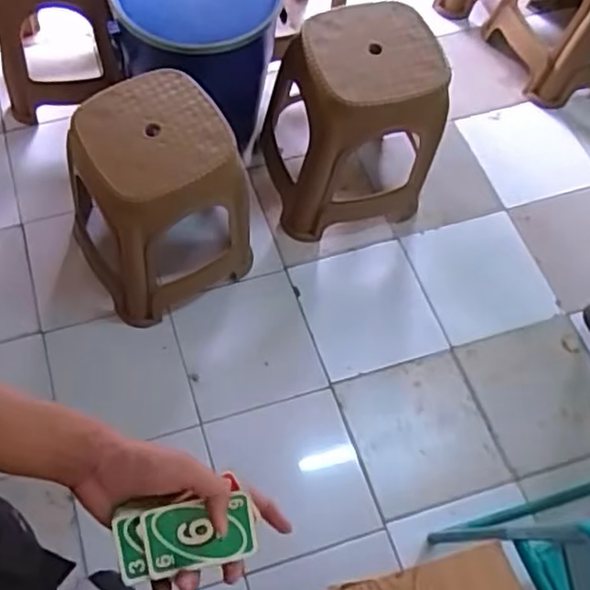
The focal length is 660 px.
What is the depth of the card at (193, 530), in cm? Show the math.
Edge pixels: (143, 545), (256, 520)
Actual span ~ 8.8 cm
Span in pixels = sqrt((256 - 143)**2 + (545 - 520)**2) = 116 px
Depth = focal length * actual span / span in pixels = 660 * 8.8 / 116 = 50.1 cm
